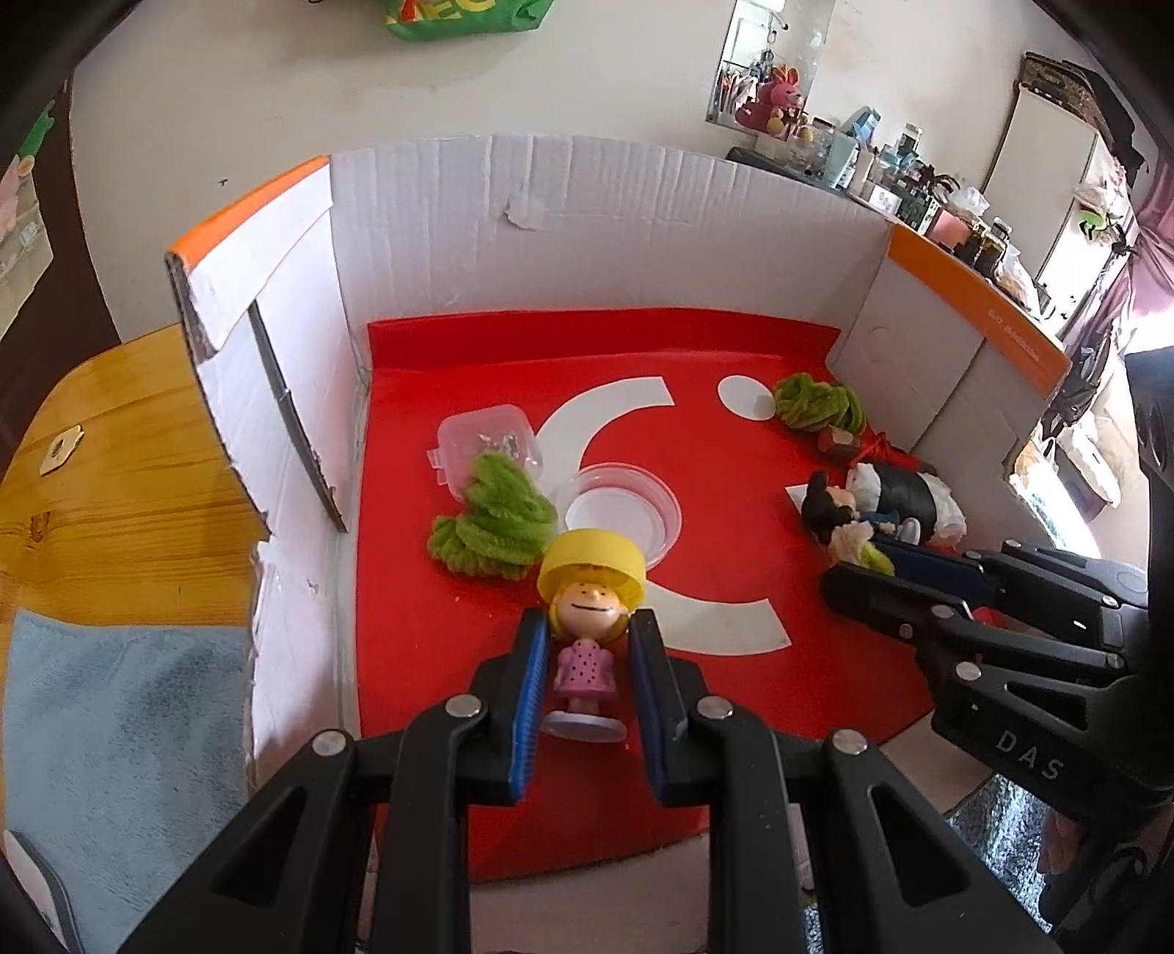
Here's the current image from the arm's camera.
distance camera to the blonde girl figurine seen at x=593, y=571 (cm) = 11.8
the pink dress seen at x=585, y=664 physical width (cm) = 1.4
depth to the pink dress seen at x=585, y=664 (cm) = 11.1
